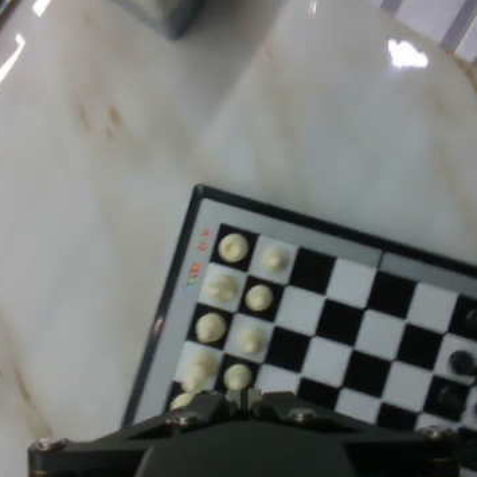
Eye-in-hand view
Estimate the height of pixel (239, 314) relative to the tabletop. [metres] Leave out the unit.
0.015
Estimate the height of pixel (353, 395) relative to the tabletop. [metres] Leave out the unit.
0.016
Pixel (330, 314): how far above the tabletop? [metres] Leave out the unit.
0.015
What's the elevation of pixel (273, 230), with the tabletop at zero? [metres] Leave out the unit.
0.015
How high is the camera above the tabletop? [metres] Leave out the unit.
0.347
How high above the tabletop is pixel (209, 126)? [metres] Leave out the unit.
0.000
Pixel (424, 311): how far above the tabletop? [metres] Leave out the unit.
0.016
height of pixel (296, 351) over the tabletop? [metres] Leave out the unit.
0.015
